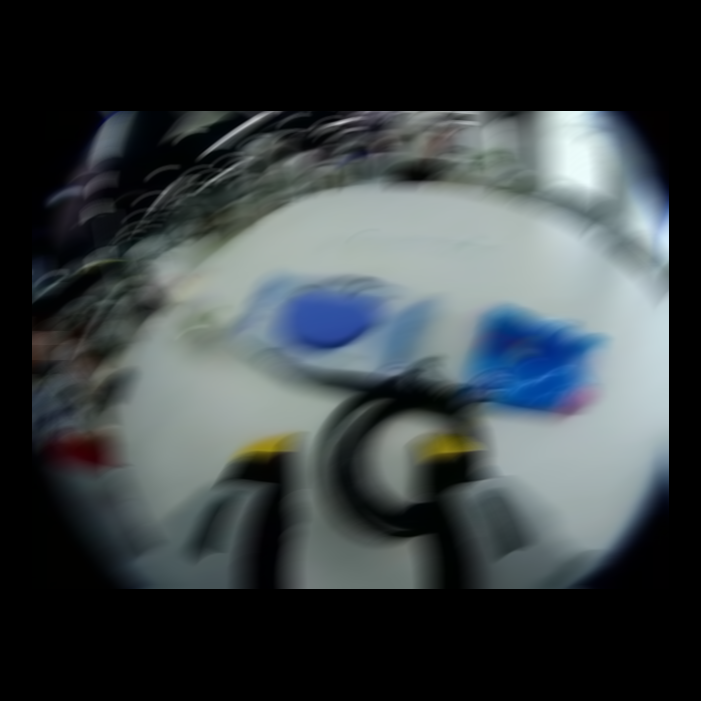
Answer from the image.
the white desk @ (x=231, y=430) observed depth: 156 mm.
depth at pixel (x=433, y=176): 1726 mm.
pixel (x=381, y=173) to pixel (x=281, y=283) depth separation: 1408 mm.
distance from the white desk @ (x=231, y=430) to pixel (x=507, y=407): 229 mm.
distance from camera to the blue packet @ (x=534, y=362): 125 mm.
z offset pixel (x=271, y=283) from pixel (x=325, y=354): 71 mm.
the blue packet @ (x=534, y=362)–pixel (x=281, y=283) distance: 288 mm.
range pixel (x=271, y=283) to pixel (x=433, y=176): 2581 mm.
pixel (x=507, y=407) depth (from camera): 124 mm.
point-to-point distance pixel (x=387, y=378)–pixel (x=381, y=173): 2396 mm.
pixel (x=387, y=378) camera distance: 140 mm.
